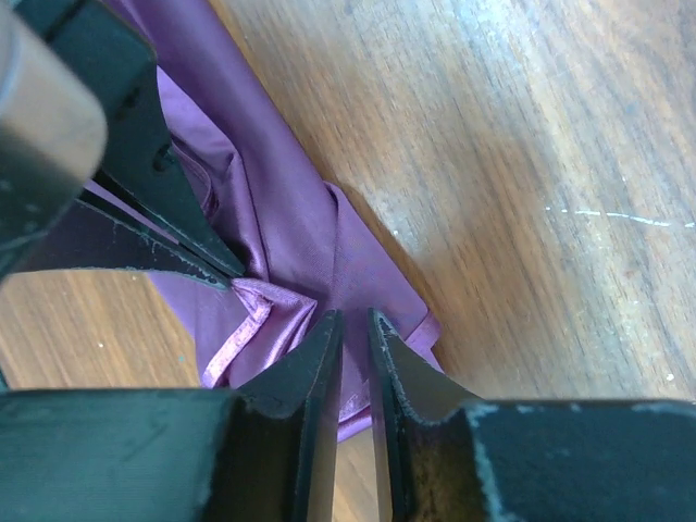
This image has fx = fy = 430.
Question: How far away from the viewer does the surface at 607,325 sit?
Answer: 0.149 m

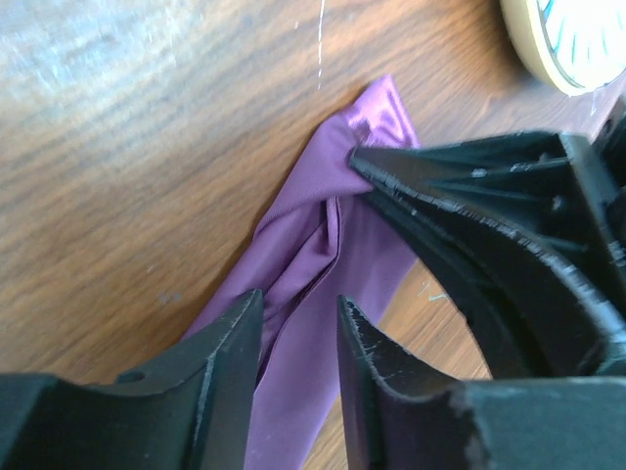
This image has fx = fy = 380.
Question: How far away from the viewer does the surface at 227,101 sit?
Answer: 0.138 m

